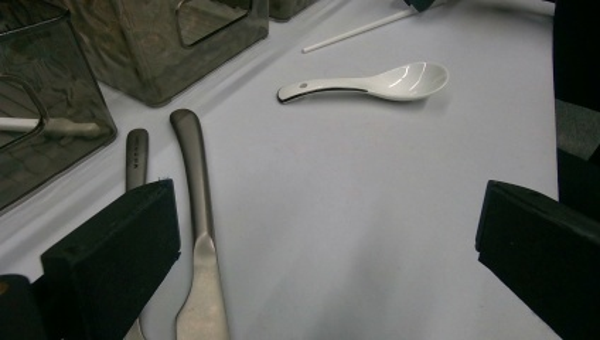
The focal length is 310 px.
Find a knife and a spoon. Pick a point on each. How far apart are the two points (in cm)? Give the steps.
Knife: at (201, 315), depth ≈ 13.5 cm
Spoon: at (409, 82), depth ≈ 25.0 cm
Gap across the image ≈ 19.0 cm
Depth gap = 25.0 − 13.5 = 11.5 cm
Total distance = √(gap across the image² + depth gap²) = √(19.0² + 11.5²) = 22.2 cm
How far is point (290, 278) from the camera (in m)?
0.150
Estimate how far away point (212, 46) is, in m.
0.242
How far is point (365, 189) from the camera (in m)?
0.190
